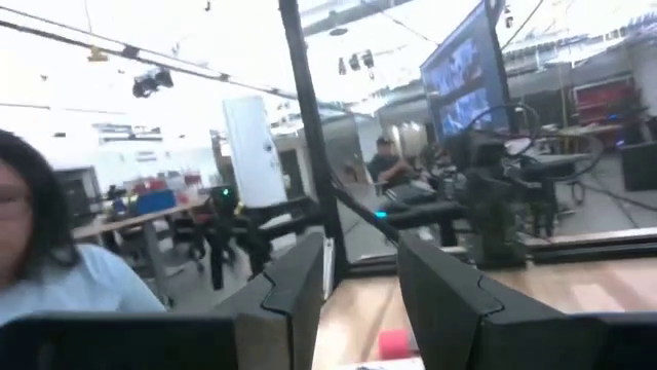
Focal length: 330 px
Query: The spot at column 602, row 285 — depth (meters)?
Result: Its depth is about 0.551 m.
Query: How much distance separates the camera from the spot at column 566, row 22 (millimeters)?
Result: Looks like 3668 mm.
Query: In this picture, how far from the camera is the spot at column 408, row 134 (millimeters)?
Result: It's 3875 mm away.
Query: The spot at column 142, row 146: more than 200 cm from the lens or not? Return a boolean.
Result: true
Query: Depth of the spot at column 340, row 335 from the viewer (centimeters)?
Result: 56.7 cm from the camera.
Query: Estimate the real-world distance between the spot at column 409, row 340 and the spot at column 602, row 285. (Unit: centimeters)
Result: approx 35.1 cm
